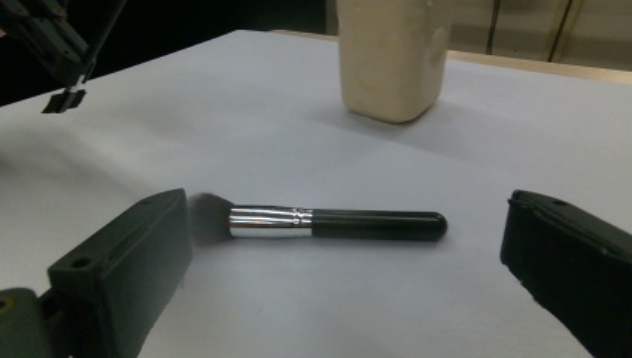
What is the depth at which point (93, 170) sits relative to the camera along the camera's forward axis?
29.3 centimetres

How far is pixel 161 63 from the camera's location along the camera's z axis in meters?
0.537

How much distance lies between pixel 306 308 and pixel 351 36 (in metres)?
0.220

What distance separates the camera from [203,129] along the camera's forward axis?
0.336 m

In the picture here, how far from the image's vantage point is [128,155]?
12.10 inches

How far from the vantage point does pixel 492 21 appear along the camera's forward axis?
128.4cm

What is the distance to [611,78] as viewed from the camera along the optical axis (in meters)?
0.378

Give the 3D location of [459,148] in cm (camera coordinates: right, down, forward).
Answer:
(11.9, -2.4, 26.5)

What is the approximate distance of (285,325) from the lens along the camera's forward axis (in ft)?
0.526

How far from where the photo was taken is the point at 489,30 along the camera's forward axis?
4.273ft

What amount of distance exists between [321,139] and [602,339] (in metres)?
0.247

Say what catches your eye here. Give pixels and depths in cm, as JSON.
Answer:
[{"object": "cup", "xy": [392, 57], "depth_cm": 26.0}]

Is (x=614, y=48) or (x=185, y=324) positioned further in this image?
(x=614, y=48)

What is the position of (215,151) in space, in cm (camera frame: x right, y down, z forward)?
(-9.2, -2.4, 29.8)

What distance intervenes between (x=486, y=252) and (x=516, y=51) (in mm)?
1436

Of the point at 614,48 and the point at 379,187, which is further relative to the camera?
the point at 614,48

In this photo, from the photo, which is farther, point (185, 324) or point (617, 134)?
point (617, 134)

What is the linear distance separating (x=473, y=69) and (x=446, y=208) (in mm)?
256
